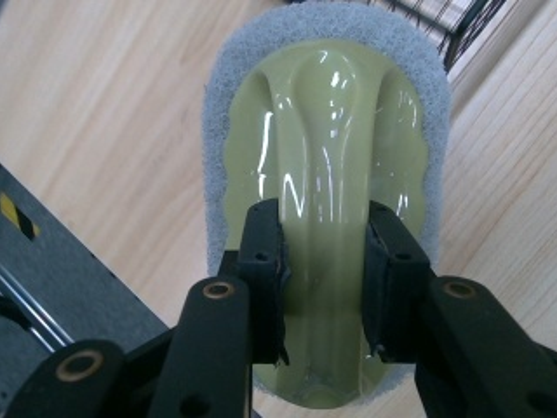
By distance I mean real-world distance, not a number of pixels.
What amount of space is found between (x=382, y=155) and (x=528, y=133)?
153mm

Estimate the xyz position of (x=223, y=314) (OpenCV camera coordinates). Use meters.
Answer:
(-0.009, 0.018, 0.065)

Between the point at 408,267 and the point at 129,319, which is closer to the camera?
the point at 408,267

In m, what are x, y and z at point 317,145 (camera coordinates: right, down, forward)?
(0.009, -0.015, 0.088)

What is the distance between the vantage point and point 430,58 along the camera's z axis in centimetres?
11.8

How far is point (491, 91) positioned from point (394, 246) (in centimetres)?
18.2

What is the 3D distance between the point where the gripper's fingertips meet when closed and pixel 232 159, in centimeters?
3.6

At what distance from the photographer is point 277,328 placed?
0.260ft

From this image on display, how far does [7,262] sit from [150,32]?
4.027 ft

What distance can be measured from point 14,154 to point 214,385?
1.135 feet

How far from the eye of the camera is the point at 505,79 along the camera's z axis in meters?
0.212

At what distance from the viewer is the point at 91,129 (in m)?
0.291

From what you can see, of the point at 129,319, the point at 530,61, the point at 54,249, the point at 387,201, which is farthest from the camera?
the point at 54,249

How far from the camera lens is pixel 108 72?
287 mm

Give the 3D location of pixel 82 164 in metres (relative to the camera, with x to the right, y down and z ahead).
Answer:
(-0.153, -0.035, 0.293)

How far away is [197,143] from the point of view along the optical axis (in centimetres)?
26.5

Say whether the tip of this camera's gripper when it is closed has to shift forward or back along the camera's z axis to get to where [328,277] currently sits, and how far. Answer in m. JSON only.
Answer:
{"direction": "back", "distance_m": 0.025}

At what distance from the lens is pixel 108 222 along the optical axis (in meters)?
0.286

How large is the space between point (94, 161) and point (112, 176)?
2.1 centimetres

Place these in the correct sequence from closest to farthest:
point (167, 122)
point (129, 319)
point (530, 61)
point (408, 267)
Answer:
point (408, 267) < point (530, 61) < point (167, 122) < point (129, 319)

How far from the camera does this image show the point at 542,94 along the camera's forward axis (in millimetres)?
207

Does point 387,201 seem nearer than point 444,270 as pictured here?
Yes

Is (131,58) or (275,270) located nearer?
(275,270)

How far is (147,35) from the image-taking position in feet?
0.911

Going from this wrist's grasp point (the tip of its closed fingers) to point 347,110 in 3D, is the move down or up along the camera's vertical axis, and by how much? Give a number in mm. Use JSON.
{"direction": "up", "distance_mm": 30}

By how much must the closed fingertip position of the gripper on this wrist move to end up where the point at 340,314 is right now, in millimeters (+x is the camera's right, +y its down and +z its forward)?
(5, 18, -23)
